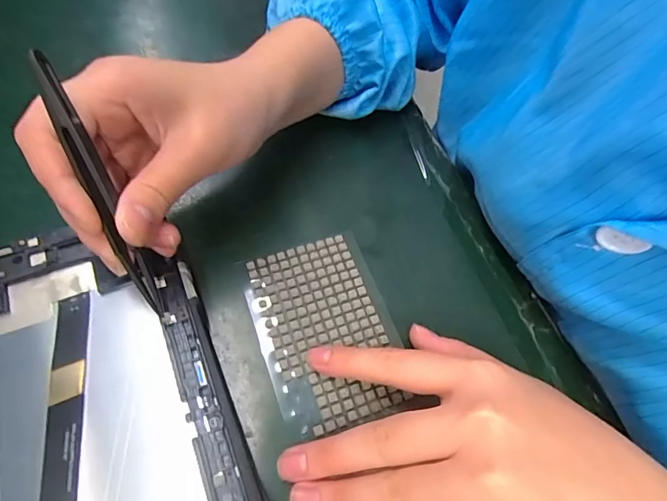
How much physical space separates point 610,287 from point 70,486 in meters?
0.237

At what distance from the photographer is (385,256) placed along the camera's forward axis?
0.844ft

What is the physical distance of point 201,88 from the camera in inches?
7.60

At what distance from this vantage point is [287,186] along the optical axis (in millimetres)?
270

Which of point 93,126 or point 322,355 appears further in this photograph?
point 322,355

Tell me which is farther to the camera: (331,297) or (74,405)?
(331,297)

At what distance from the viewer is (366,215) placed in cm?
27.0

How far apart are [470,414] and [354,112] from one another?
199 mm

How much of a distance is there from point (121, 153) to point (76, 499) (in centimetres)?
14.5

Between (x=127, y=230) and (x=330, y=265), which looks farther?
(x=330, y=265)

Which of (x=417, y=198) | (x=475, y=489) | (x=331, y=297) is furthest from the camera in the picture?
(x=417, y=198)

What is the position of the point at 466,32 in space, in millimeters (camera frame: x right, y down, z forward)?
(74, -122, 240)

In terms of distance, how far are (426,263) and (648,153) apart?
0.413 feet

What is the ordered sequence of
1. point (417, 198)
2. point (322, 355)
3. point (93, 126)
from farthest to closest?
point (417, 198) → point (322, 355) → point (93, 126)

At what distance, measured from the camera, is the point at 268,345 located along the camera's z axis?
0.222 m

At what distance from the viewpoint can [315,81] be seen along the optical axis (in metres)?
0.251

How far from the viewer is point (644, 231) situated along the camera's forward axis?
6.28 inches

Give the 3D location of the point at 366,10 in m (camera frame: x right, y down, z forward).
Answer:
(0.020, -0.140, 0.252)

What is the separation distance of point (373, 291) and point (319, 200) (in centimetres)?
6.9

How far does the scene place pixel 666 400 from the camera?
17.5cm

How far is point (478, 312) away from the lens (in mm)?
239

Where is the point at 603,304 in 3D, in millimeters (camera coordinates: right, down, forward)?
(119, 24, 191)

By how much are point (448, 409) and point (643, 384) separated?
0.087 m
